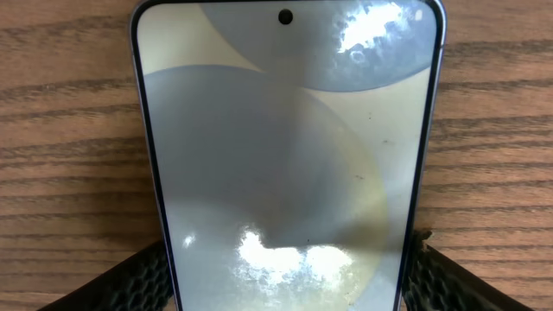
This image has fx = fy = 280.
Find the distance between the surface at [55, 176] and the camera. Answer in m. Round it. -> 0.09 metres from the camera.
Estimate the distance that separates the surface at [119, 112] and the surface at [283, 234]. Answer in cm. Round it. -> Roughly 6 centimetres in a straight line.
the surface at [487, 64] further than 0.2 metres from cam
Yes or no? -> No
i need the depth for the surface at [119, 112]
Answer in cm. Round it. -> The camera is 8 centimetres from the surface at [119, 112].
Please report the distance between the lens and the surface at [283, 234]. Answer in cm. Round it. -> The surface at [283, 234] sits about 8 centimetres away.
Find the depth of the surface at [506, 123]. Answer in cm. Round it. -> It's about 8 centimetres away.
